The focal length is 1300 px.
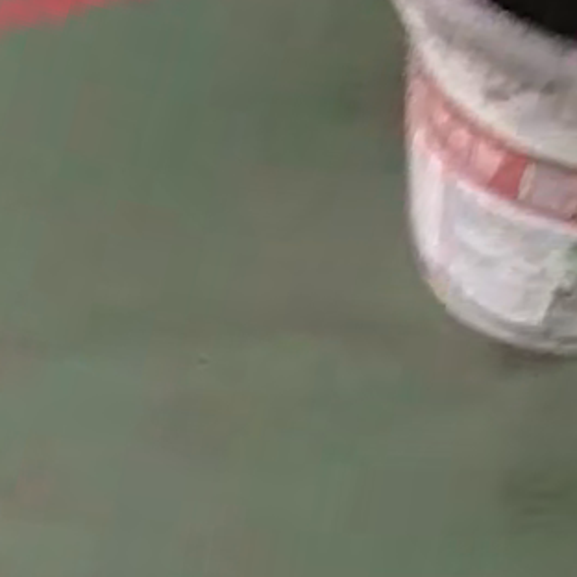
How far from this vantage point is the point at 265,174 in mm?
1205

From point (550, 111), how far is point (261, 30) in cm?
48.8

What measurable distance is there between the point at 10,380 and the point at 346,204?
334mm

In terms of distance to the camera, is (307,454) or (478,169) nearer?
(478,169)

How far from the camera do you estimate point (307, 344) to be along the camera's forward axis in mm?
1110

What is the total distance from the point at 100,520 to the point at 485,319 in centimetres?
35.1

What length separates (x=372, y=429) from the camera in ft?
3.355

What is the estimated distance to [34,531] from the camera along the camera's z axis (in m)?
0.979

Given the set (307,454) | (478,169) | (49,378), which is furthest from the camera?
(49,378)

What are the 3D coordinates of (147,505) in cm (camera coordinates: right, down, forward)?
(-10.9, 16.7, 99.3)

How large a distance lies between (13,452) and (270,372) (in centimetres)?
22.0

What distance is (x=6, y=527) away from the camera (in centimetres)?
98.5

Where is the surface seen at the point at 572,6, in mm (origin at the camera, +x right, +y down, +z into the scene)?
(227, -224, 1040)

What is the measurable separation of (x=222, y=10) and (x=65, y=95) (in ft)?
0.567

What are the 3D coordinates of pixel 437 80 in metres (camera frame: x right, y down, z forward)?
(0.100, -0.139, 0.875)

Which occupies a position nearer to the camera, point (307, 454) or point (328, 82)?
point (307, 454)

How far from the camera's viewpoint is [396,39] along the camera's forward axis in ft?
3.978

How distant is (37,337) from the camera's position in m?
1.153

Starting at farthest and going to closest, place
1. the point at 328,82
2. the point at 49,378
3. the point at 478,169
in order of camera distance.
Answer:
1. the point at 328,82
2. the point at 49,378
3. the point at 478,169

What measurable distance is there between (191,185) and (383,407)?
12.29 inches

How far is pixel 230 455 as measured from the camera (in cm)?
103.0

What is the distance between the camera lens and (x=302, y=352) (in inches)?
43.63

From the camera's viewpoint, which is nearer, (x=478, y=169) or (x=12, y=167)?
(x=478, y=169)
